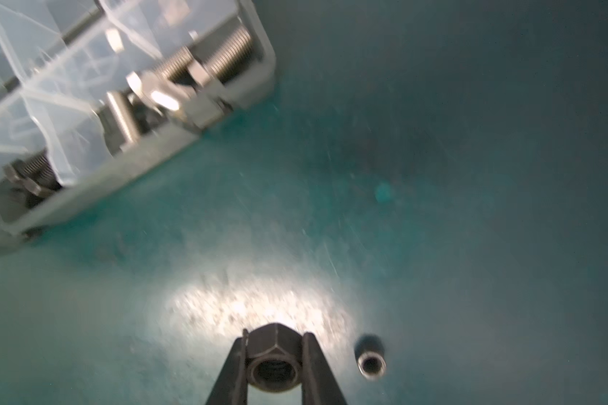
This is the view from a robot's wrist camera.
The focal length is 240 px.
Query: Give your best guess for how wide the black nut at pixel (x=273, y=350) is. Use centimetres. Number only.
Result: 1.8
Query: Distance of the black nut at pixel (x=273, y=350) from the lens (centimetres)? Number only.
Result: 8.1
